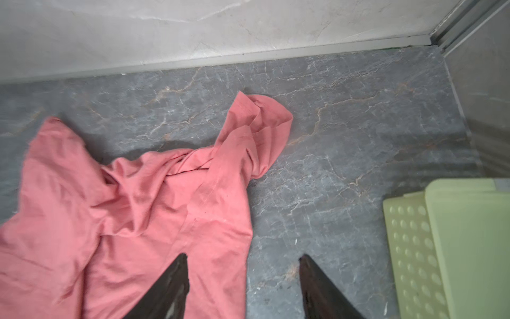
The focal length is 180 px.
Input: If something struck the pale green basket at (449, 223) on its right as seen in the photo, would the pale green basket at (449, 223) move toward the edge or the middle of the frame?
Output: The middle.
Input: If the pink cloth at (103, 225) were slid straight up to the top edge of the photo, would it still be in the right half?
Output: No.
Input: Which border of the frame, left or right, lies nearest the pale green basket at (449, 223)?
Output: Right.
